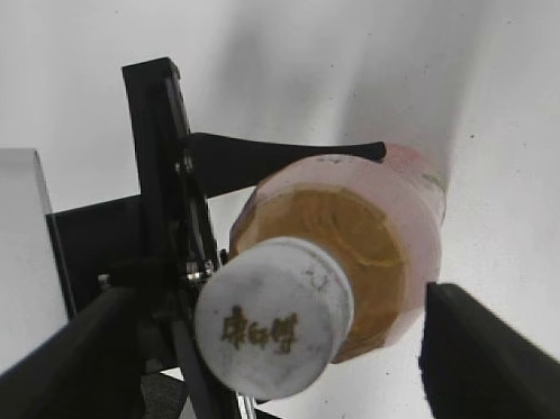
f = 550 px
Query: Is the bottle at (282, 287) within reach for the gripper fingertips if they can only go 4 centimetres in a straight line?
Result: yep
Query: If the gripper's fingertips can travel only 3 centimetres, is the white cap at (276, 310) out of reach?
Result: nope
